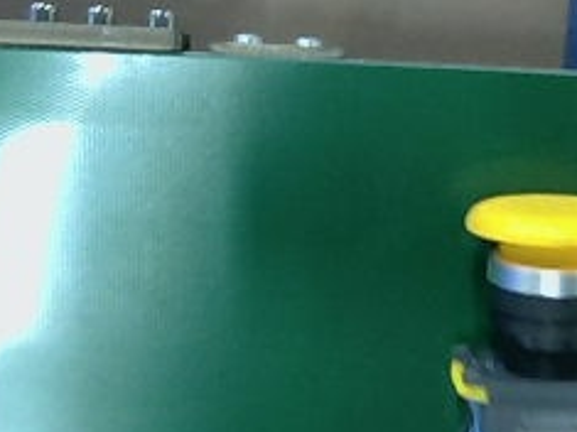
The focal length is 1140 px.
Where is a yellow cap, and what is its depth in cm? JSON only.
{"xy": [546, 231], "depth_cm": 26.9}
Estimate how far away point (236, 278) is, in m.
0.286
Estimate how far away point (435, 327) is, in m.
0.287
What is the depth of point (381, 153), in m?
0.286
